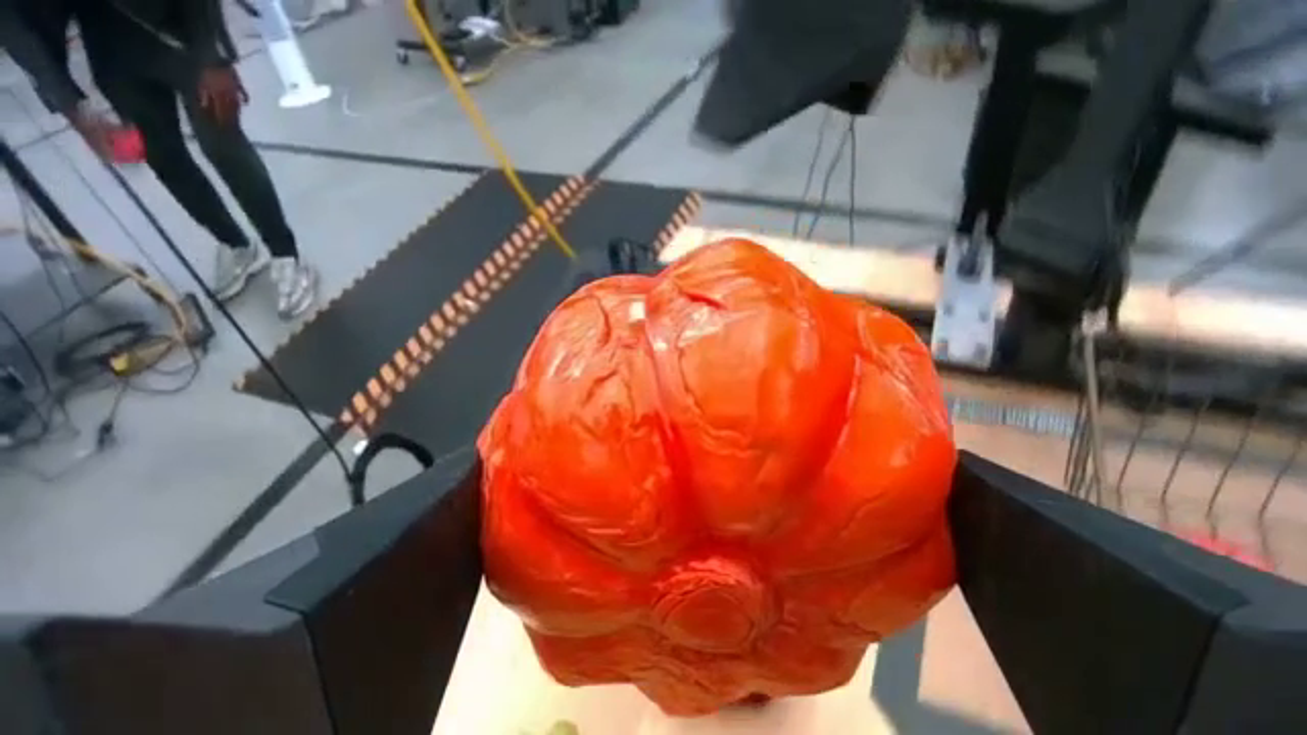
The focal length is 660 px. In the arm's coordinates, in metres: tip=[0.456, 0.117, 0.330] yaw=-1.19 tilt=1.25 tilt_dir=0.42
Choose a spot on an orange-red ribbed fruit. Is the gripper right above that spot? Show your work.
Orange-red ribbed fruit: pixel (715, 450)
Where the gripper would land: (720, 488)
Error right in the picture ≈ 0.000 m
Error up in the picture ≈ -0.017 m, after correcting for the viewing angle (in raw pixels, the point is above the landing spot)
Picture right, in the arm's axes = (cos(yaw), sin(yaw)) = (cos(-1.19), sin(-1.19)) = (0.372, -0.928)
Picture up, in the arm's axes = (-sin(yaw), cos(yaw)) = (0.928, 0.372)
Move = error right * picture right + error up * picture up = 0.000 * (0.372, -0.928) + (-0.017) * (0.928, 0.372) = (-0.016, -0.006) m
Target = tip + move = (0.456, 0.117) + (-0.016, -0.006) = (0.440, 0.111) m
Distance to move = sqrt((-0.016)^2 + (-0.006)^2) = 0.017 m
Lined up (within 0.02 m)? 0.017 < 0.02, so yes
